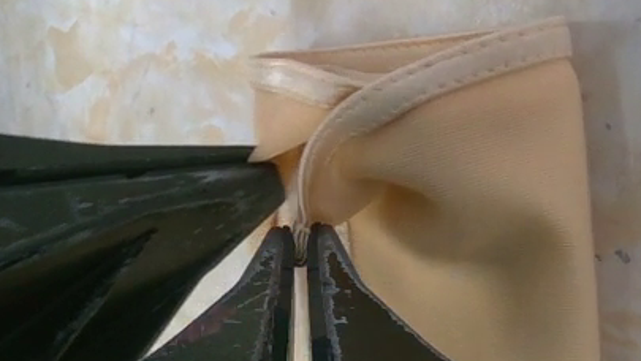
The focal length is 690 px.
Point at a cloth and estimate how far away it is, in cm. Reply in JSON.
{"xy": [423, 129], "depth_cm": 13.2}
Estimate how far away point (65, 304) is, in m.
0.125
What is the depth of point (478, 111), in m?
0.130
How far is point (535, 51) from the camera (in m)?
0.129
